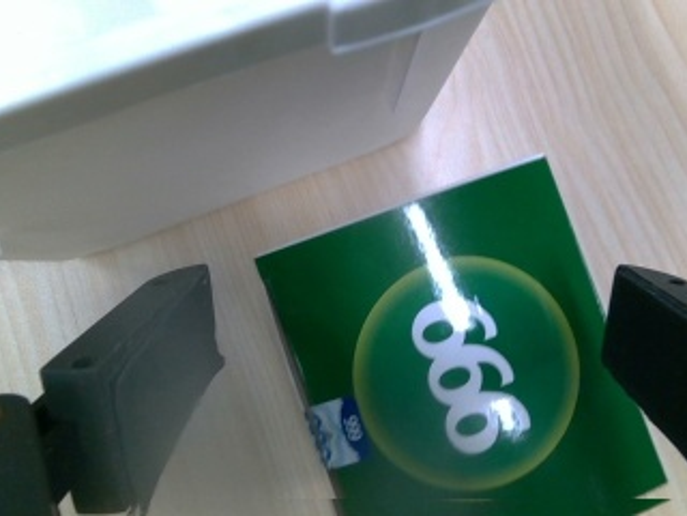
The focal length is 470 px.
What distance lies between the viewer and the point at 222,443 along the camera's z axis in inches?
6.55

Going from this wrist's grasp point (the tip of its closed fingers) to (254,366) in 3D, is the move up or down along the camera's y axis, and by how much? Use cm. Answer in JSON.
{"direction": "down", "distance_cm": 3.2}

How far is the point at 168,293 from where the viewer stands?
0.272 feet

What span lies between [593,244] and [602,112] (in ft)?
0.15

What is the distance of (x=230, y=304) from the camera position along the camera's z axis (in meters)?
0.17

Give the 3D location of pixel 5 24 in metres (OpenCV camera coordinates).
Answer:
(-0.117, -0.081, 0.167)

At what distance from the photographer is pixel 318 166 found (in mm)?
156

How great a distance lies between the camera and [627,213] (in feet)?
0.52

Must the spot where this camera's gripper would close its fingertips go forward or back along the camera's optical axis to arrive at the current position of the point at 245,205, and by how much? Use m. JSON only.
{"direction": "forward", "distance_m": 0.057}

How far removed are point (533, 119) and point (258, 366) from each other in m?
0.13

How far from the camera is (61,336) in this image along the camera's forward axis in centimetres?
17.0

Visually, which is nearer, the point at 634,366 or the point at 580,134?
the point at 634,366

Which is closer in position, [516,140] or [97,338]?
[97,338]

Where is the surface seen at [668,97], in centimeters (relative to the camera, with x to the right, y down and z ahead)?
(11.6, -5.7, 15.9)

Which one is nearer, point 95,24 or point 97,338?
point 97,338

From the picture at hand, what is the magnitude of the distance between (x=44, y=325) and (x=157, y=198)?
0.267 ft

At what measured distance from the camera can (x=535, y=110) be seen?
160 mm

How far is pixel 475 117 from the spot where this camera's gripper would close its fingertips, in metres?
0.08

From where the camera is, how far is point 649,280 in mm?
80

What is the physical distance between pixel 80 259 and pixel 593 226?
17.9 cm

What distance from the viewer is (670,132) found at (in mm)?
158

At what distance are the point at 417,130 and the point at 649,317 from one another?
0.10 m

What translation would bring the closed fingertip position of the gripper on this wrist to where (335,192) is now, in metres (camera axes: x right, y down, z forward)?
(-0.017, -0.029, 0.052)

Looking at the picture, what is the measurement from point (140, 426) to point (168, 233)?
0.11 meters

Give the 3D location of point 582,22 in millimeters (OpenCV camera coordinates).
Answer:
(86, -84, 162)
